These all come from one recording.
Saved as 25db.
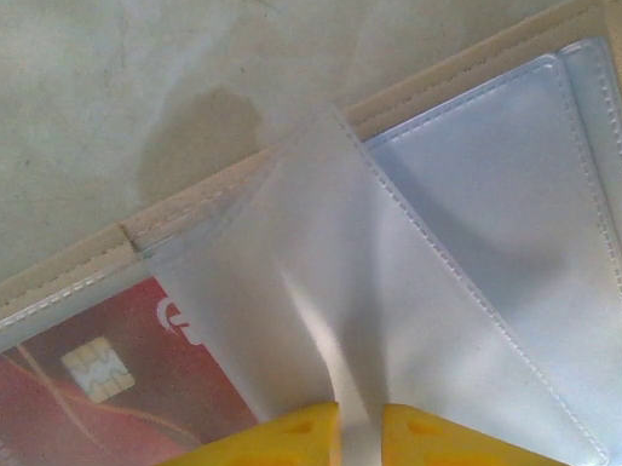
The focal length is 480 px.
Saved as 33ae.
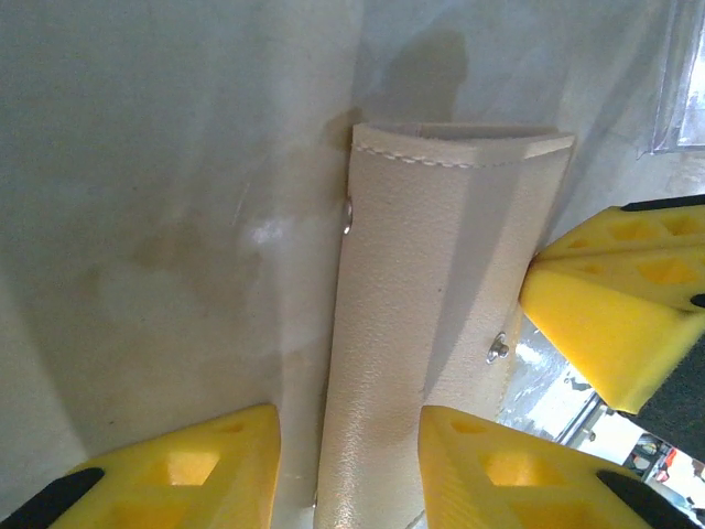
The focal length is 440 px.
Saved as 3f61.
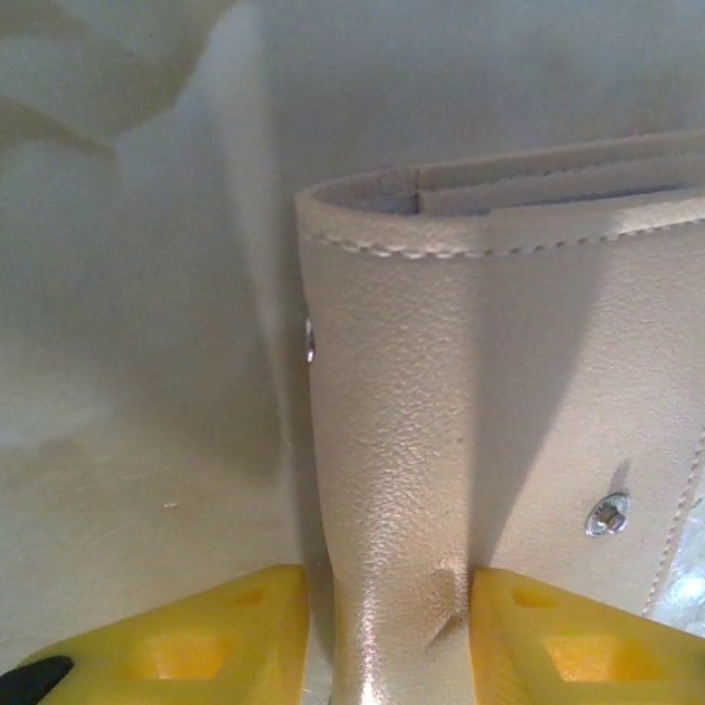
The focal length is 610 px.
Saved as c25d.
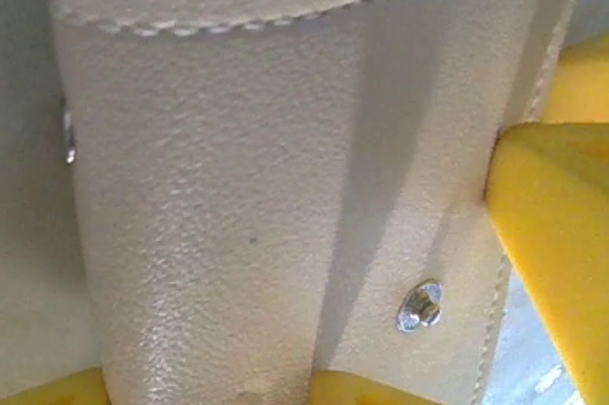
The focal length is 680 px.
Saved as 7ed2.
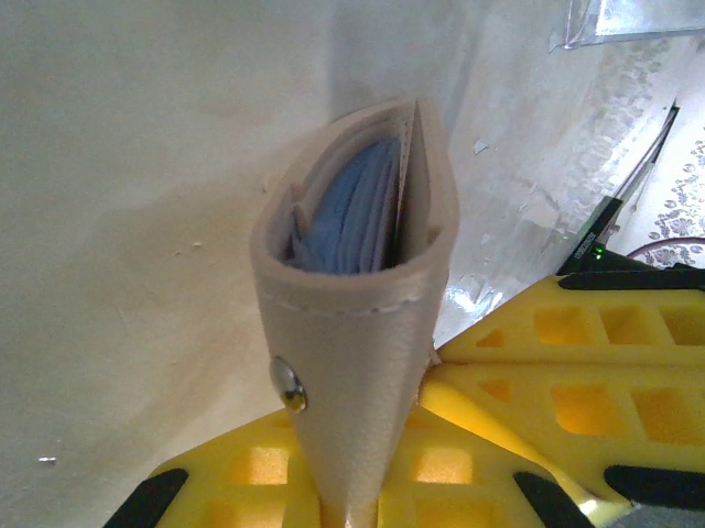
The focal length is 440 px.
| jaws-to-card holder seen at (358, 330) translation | 0 cm to the right; 5 cm up; 3 cm back. |
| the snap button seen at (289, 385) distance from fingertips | 5 cm. |
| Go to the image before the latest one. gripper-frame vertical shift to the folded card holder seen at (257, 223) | 3 cm up. |
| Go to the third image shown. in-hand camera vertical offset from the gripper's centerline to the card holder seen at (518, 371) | 4 cm up. |
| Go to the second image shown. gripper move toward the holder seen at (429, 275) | 1 cm to the right; 4 cm up; 0 cm forward. |
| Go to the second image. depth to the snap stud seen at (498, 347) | 12 cm. |
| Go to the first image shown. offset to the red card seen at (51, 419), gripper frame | 6 cm to the left; 0 cm up; 0 cm back. |
